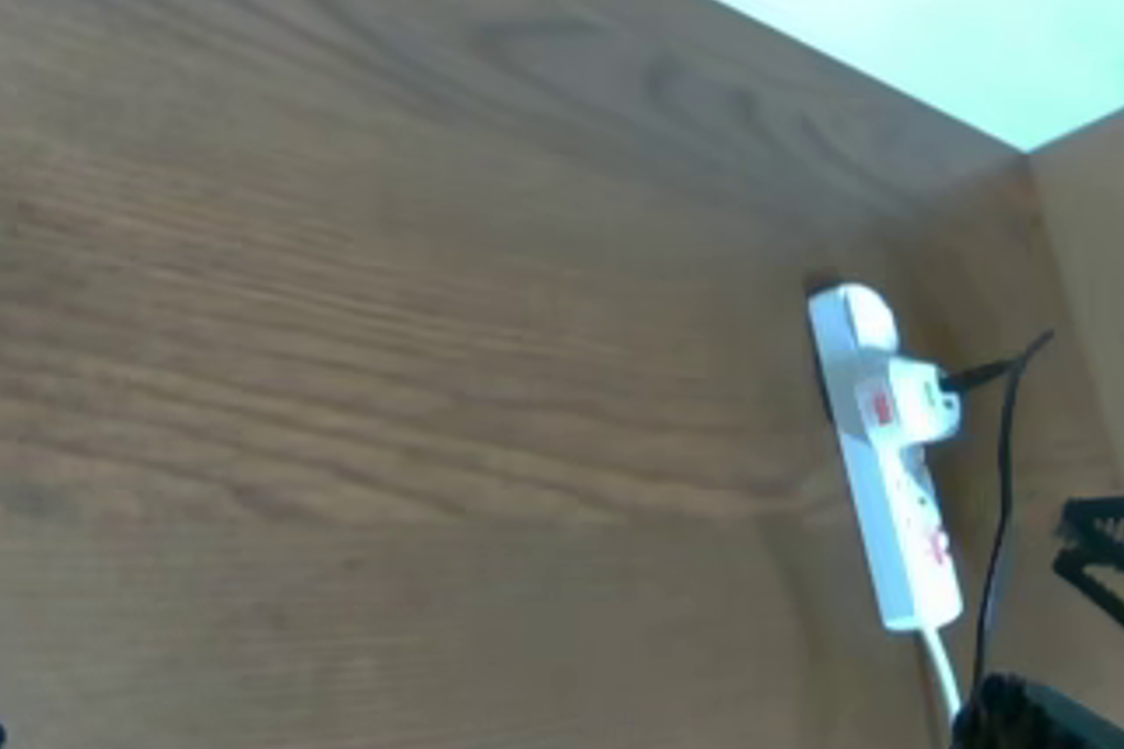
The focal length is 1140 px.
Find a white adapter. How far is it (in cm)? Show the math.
Position in the image: (898, 411)
Opposite edges: (865, 290), (947, 619)
Size in the image = √((947 − 865)² + (619 − 290)²) = 339 px
True size ≈ 20.2 cm
Distance from the camera = focal length × true size / size in the image = 1140 × 20.2 / 339 = 67.9 cm
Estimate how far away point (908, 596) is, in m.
0.645
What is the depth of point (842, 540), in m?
0.658
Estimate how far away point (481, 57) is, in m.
0.580
